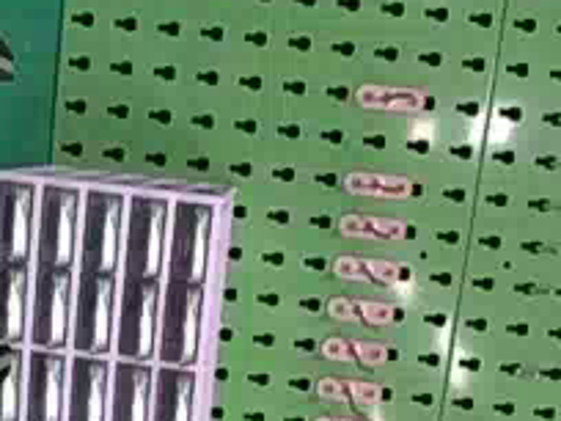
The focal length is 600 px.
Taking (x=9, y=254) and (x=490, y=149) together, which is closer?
(x=9, y=254)

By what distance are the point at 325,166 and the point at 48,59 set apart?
1.094 feet

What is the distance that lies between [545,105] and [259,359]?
1.459 ft

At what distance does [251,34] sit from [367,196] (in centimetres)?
23.1

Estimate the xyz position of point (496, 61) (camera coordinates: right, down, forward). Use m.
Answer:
(0.244, -0.168, 0.679)

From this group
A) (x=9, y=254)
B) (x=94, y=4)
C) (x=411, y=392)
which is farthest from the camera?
(x=411, y=392)

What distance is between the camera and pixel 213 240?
1.809 ft

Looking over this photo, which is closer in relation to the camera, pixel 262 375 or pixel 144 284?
pixel 144 284

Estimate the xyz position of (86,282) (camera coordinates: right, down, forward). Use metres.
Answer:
(-0.184, 0.068, 0.556)

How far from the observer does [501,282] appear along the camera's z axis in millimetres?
707

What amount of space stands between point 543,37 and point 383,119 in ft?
0.658

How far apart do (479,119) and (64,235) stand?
468 mm

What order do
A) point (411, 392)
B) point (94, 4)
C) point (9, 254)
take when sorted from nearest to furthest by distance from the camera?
point (9, 254)
point (94, 4)
point (411, 392)

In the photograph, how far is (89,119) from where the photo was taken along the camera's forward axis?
0.685m

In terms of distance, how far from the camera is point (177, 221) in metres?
0.555

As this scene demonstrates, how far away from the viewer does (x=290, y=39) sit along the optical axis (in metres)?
0.707

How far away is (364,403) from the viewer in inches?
28.46

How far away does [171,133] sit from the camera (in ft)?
2.254

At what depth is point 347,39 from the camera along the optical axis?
2.210 feet

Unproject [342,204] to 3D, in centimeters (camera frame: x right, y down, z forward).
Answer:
(7.2, -0.6, 69.7)

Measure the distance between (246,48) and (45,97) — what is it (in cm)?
23.2

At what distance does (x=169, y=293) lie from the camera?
55.6 centimetres

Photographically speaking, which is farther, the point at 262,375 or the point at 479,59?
the point at 262,375
